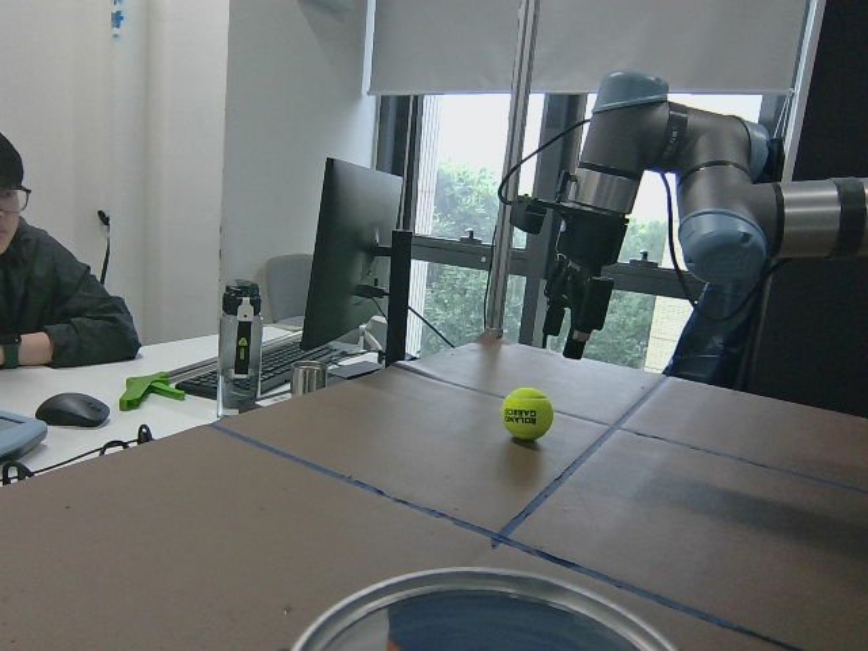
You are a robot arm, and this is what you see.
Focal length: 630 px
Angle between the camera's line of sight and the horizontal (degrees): 11°
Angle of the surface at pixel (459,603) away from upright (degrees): 89°
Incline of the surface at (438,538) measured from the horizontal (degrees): 0°
